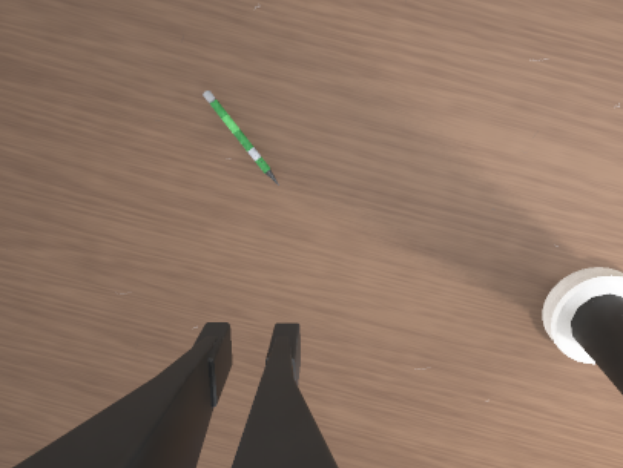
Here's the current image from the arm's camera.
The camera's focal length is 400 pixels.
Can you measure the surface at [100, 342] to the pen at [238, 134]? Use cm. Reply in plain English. My estimate is 26.6 cm.
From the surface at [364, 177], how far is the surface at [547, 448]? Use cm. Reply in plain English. roughly 35.0 cm
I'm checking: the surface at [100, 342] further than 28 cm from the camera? Yes.
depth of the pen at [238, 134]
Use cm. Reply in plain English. 33.4 cm.
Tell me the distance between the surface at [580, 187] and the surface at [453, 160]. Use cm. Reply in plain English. Somewhere around 11.3 cm.
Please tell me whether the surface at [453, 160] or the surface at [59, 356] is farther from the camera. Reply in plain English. The more distant is the surface at [59, 356].
